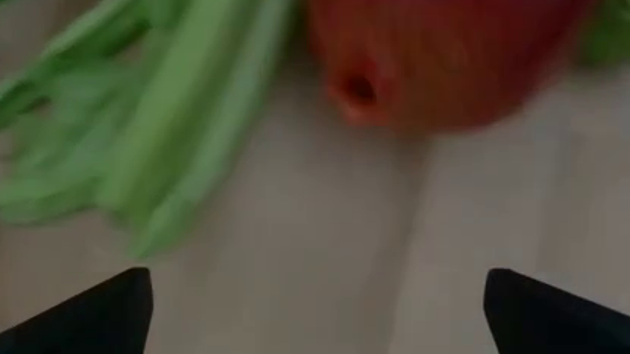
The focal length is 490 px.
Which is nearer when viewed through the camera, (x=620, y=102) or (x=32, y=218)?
(x=32, y=218)

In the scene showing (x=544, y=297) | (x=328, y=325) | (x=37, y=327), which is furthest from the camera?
(x=328, y=325)

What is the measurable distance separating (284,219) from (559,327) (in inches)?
3.93

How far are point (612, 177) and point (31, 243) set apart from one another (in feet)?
0.701

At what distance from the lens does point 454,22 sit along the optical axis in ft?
0.412

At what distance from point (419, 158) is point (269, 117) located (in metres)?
0.057

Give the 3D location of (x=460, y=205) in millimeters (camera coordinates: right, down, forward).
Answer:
(53, 11, 184)

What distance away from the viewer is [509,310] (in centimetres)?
9.9

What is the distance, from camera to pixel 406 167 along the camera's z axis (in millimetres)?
181

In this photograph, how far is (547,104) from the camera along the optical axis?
0.647ft

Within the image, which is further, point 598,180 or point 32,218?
point 598,180

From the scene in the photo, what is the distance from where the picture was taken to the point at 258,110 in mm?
171

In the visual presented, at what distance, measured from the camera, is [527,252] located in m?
0.187

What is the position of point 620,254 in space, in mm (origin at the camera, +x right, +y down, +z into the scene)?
(118, 30, 196)

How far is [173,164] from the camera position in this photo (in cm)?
14.2

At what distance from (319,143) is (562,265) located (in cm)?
10.4

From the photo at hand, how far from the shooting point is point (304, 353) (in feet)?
0.539

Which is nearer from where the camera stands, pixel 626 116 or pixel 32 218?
pixel 32 218

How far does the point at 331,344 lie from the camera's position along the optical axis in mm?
167

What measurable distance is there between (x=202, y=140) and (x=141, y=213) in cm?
2.8

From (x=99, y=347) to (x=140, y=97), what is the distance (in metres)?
0.090

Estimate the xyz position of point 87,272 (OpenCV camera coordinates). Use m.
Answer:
(-0.073, 0.031, 0.152)

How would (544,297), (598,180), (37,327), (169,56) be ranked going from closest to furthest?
(37,327) < (544,297) < (169,56) < (598,180)
